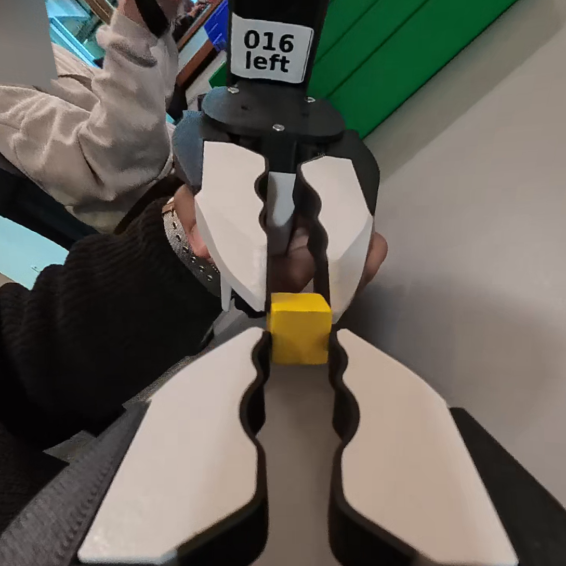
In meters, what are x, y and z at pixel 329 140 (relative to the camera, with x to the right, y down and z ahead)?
(0.023, -0.067, 0.219)

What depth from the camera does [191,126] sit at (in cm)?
20.9

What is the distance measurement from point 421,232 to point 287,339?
164 millimetres

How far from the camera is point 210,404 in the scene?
93 mm

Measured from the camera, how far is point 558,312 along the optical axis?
173 mm

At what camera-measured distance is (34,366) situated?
0.998ft

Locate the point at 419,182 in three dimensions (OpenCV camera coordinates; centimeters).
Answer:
(9.6, -6.7, 30.7)

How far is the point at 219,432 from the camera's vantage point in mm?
84

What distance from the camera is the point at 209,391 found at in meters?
0.097

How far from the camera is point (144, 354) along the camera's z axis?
0.311m

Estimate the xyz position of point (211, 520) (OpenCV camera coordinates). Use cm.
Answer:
(-1.2, 3.9, 6.4)

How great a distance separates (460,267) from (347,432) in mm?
160

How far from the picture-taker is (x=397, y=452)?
3.07 inches

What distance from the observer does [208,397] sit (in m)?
0.095
